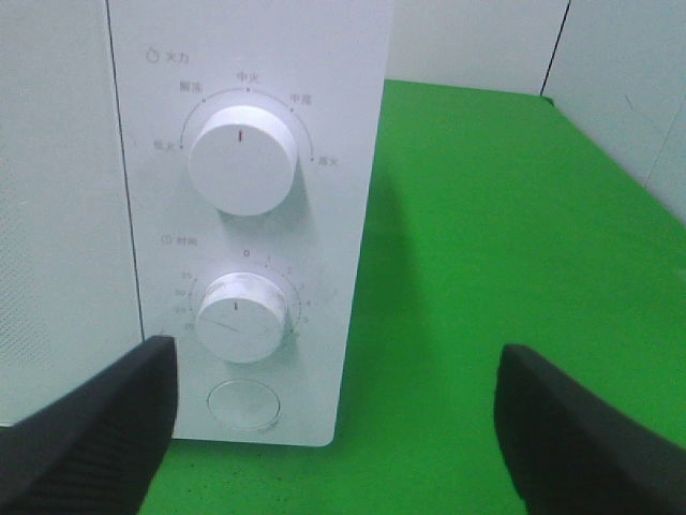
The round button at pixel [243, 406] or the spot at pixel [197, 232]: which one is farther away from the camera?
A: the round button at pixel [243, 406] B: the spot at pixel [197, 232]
A

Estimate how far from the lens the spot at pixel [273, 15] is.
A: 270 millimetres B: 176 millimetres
B

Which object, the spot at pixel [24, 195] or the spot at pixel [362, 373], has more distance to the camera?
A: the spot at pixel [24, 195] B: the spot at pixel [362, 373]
B

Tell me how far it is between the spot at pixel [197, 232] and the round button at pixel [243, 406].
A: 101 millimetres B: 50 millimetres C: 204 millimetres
A

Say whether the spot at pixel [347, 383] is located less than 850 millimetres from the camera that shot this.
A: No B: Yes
B

